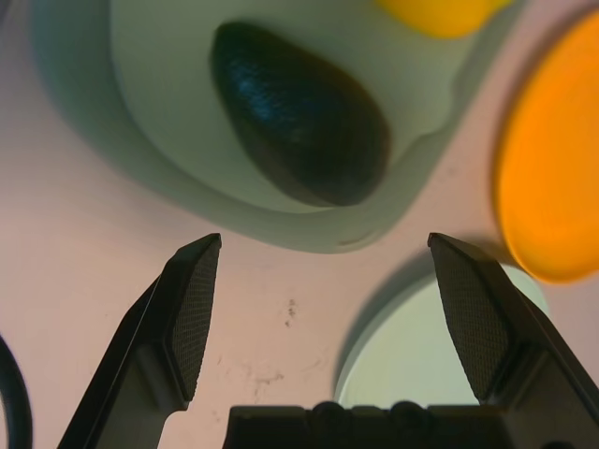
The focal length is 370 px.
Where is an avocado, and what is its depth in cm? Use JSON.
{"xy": [299, 113], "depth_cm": 18.2}
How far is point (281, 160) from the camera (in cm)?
19.2
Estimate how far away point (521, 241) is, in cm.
26.6
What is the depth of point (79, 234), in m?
0.183
